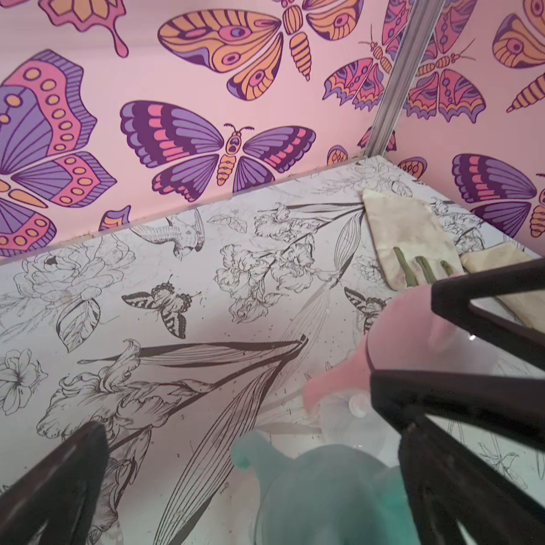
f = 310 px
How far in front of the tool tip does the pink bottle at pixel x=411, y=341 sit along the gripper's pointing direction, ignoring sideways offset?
0.075 meters
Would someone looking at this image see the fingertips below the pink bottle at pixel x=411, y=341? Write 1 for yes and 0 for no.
1
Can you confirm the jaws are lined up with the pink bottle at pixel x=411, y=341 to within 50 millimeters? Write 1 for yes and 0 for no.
0
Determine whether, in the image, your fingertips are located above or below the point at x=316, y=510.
above
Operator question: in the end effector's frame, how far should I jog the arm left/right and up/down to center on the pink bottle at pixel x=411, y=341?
0.088 meters right; 0.026 meters down
